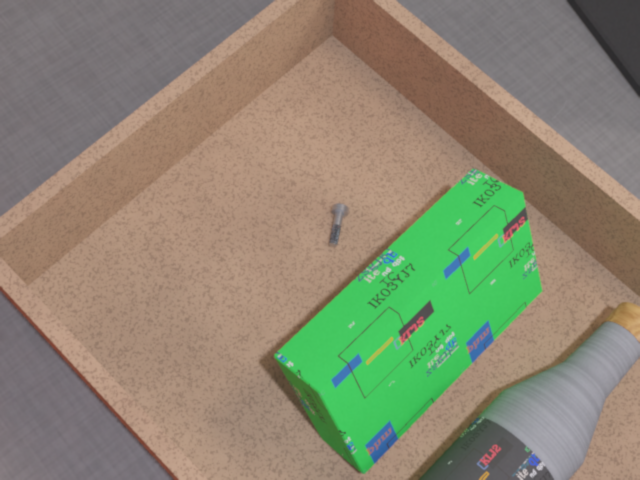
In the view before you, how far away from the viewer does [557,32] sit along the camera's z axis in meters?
0.697

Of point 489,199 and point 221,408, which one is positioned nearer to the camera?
point 489,199

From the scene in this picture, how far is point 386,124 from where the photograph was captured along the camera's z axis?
2.163 ft

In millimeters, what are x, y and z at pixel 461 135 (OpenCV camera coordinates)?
(96, -71, 645)

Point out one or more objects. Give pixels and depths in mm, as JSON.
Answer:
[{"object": "bolt", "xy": [337, 222], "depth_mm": 620}]

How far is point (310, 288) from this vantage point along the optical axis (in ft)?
2.003

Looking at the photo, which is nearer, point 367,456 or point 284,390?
point 367,456

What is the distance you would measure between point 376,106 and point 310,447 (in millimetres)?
241

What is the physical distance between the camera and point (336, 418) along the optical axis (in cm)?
50.6

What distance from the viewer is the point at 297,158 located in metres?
0.647

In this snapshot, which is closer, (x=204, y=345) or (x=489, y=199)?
(x=489, y=199)

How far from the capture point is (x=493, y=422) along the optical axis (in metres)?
0.529

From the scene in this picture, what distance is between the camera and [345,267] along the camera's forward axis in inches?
24.29

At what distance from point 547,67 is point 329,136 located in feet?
0.553

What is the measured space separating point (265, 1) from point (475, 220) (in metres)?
0.269

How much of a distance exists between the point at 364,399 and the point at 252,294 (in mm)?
125

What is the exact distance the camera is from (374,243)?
0.624 m

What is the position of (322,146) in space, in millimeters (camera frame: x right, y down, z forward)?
(2, -64, 651)
